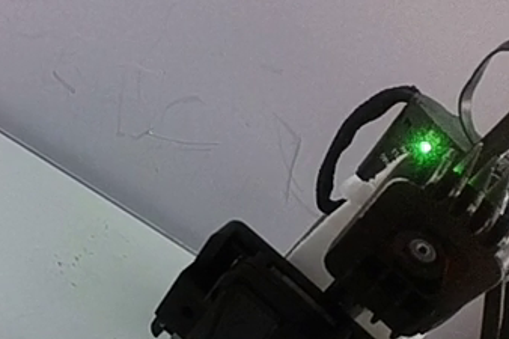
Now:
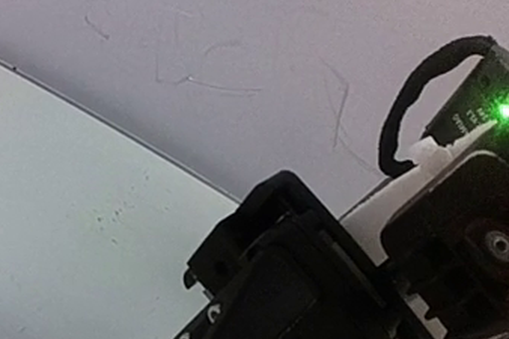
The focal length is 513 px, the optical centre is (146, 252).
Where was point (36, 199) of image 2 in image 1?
[0, 242]
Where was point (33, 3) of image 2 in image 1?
[5, 55]
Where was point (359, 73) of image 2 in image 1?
[310, 127]
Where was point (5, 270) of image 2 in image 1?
out of view
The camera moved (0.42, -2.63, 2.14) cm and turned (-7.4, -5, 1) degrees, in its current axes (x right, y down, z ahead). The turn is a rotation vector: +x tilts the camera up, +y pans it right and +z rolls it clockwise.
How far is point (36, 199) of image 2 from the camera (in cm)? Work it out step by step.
Same point in image 1: (0, 242)
Lens distortion: small
Corrected for the turn = (0, 242) rotated by (7.4, 5, -1) degrees = (45, 178)
Shift in y = 178 − 199 = -21 px
Pixels from centre = 178 − 252 = -74 px
Depth = (focal length × move down − pixels from centre × move ahead) ÷ shift = (513 × (-2.63) − (-74) × 2.14) ÷ (-21) = (-1349.19 − (-158.36)) ÷ (-21) = -1190.83 ÷ (-21) = 56.7 cm
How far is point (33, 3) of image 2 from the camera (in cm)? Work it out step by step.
Same point in image 1: (5, 55)
Lens distortion: too large to triangulate
Depth ≈ 65.2 cm
